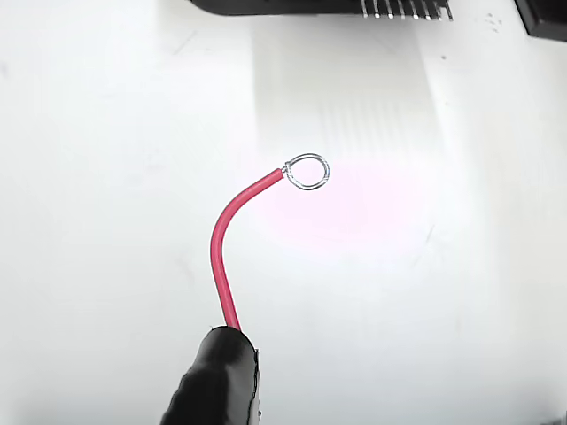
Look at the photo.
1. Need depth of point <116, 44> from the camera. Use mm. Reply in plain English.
About 305 mm.
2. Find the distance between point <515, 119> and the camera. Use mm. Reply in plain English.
Approximately 294 mm.
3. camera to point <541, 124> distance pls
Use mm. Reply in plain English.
About 294 mm.
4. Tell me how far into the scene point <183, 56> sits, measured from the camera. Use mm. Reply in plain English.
About 302 mm.
